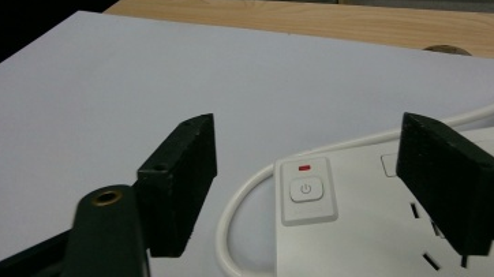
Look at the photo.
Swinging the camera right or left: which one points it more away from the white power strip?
Left.

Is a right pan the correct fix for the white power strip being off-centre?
Yes.

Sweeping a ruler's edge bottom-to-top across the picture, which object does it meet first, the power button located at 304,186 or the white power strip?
The white power strip.

